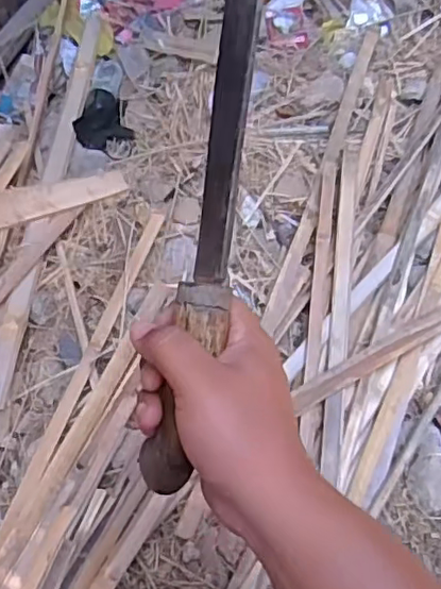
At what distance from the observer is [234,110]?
35.7cm

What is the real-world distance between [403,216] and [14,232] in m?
0.564

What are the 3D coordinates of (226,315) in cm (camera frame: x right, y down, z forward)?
(0.3, 1.2, 34.7)

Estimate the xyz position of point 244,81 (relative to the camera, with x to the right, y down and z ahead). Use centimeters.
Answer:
(1.3, -11.9, 35.3)

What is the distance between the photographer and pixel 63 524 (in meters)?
0.700

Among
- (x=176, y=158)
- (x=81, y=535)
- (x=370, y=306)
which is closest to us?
(x=81, y=535)

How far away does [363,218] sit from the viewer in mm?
891

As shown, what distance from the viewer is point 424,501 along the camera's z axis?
2.410 ft

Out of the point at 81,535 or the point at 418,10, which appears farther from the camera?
the point at 418,10

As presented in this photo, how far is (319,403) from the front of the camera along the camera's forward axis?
0.761 m

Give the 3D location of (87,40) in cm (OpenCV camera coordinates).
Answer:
(-23.6, -44.9, 109.2)

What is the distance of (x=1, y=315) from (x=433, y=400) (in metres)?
0.558

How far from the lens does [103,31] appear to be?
3.650 feet

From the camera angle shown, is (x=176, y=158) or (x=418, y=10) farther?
(x=418, y=10)

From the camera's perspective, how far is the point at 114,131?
1.015m

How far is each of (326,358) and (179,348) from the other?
49.4cm

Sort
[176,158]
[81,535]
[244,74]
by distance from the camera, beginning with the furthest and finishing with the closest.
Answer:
[176,158], [81,535], [244,74]

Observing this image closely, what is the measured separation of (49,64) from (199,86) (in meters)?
0.256

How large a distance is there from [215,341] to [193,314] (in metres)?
0.019

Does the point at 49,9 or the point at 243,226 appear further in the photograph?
the point at 49,9

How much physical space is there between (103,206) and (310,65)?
1.475ft

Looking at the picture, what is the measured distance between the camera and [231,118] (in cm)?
35.9

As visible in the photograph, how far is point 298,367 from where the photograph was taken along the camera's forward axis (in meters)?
0.787
